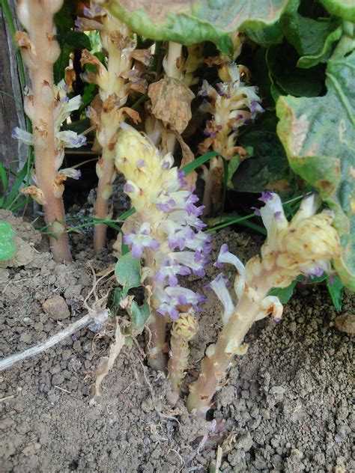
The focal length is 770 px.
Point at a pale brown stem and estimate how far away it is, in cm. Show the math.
Position in the image: (224, 350)
Edges: (192, 410), (266, 274)
Size in the image = sqrt((266 - 192)^2 + (410 - 274)^2) = 155 px
Actual size ≈ 11.0 cm
Distance from the camera = focal length * actual size / size in the image = 770 * 11.0 / 155 = 54.6 cm
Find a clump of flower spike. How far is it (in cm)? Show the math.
Position in the image: (162, 231)
Edges: (135, 130), (162, 366)
Size in the image = sqrt((162 - 135)^2 + (366 - 130)^2) = 238 px
Actual size ≈ 16.2 cm
Distance from the camera = focal length * actual size / size in the image = 770 * 16.2 / 238 = 52.4 cm
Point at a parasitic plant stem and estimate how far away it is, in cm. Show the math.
Position in the image: (109, 100)
Edges: (105, 246), (109, 15)
Size in the image = sqrt((109 - 105)^2 + (246 - 15)^2) = 231 px
Actual size ≈ 17.7 cm
Distance from the camera = focal length * actual size / size in the image = 770 * 17.7 / 231 = 59.0 cm
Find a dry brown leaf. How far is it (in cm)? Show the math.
Position in the image: (171, 102)
Edges: (161, 79), (183, 131)
Size in the image = sqrt((183 - 161)^2 + (131 - 79)^2) = 56 px
Actual size ≈ 4.4 cm
Distance from the camera = focal length * actual size / size in the image = 770 * 4.4 / 56 = 60.5 cm
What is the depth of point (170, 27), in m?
0.468
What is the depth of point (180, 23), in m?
0.469
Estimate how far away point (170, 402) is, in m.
0.598
